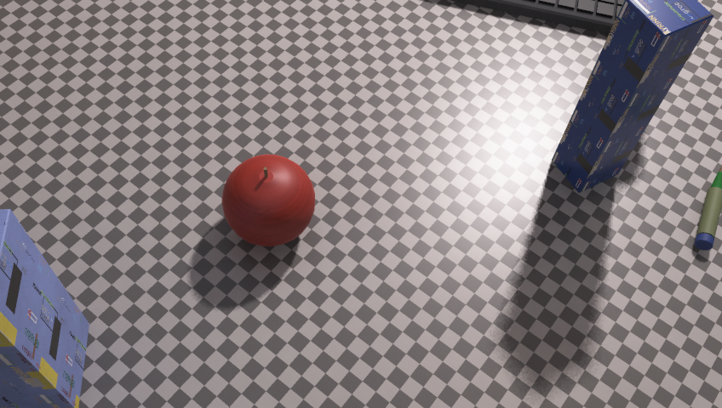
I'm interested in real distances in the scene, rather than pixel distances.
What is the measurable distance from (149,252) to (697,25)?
42.6 cm

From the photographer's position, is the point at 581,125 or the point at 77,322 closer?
the point at 77,322

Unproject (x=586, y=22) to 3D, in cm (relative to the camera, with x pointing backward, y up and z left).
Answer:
(-71.6, 17.9, -22.1)

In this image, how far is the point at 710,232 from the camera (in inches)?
23.16

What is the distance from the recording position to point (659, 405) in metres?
0.524

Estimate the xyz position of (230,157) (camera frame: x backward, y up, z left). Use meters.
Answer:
(-0.623, 0.040, 0.112)

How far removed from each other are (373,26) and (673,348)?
0.396 metres

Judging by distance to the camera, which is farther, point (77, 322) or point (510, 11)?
point (510, 11)

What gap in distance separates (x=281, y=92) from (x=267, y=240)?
0.177 metres

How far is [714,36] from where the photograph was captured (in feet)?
2.390

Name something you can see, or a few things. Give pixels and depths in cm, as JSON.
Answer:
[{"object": "box", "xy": [627, 86], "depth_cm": 51.2}, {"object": "marker", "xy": [710, 215], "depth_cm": 59.7}]

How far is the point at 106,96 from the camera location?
652mm

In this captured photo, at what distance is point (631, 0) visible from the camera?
1.572 ft

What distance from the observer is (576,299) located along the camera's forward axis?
1.857 ft

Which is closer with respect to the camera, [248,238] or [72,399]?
[72,399]

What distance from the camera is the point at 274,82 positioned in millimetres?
670

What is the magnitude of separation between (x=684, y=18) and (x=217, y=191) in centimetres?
37.1

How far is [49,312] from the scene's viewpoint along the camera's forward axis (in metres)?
0.455
